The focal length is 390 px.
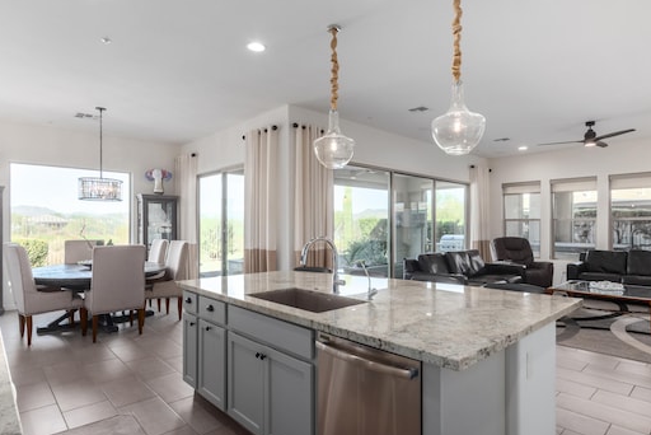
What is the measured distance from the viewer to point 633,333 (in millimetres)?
4389

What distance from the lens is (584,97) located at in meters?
4.62

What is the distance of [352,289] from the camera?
2605 millimetres

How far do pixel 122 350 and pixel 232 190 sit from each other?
3.15m

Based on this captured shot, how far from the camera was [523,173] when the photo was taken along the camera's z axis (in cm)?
826

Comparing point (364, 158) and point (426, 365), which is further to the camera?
point (364, 158)

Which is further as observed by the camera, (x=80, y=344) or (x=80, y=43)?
(x=80, y=344)

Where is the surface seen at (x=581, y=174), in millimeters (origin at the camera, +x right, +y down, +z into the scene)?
(4974, -823, 7385)

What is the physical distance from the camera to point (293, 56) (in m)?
3.62

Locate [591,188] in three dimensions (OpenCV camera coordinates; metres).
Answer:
(5.19, -0.55, 7.40)

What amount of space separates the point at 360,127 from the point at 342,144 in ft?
9.99

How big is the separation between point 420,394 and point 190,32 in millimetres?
3131

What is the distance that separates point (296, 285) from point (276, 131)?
2956 millimetres

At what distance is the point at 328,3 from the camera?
9.00ft

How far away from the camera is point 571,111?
5.17 metres

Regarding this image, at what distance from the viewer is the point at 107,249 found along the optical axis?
14.1 ft

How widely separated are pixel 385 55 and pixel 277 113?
2051 millimetres

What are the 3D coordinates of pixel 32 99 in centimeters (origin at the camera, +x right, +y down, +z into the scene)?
(-355, -143, 486)

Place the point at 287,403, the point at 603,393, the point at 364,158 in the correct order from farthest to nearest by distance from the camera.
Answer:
1. the point at 364,158
2. the point at 603,393
3. the point at 287,403

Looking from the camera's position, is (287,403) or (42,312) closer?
(287,403)

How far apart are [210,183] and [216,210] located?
0.53 m

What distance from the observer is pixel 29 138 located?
602 centimetres

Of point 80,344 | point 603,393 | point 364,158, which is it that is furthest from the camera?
point 364,158
